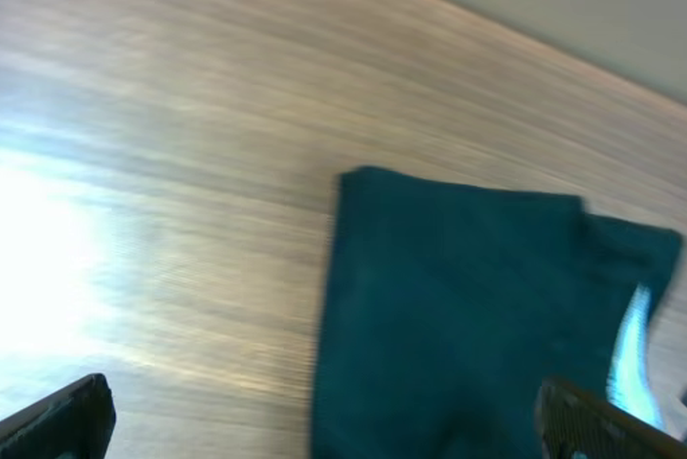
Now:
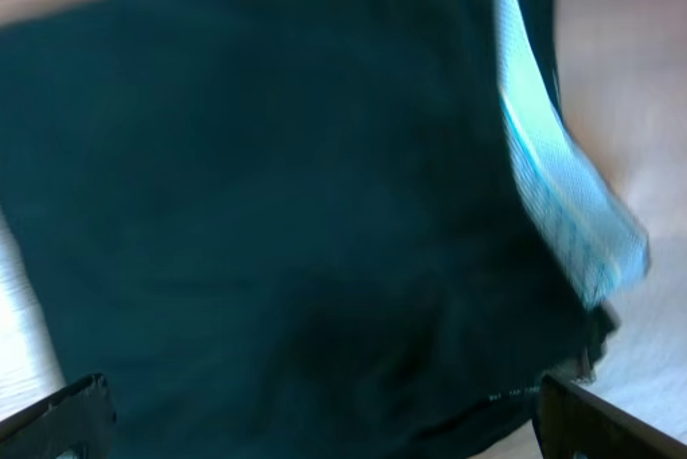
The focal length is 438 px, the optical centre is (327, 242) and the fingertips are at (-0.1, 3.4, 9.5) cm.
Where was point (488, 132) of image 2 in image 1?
[603, 354]
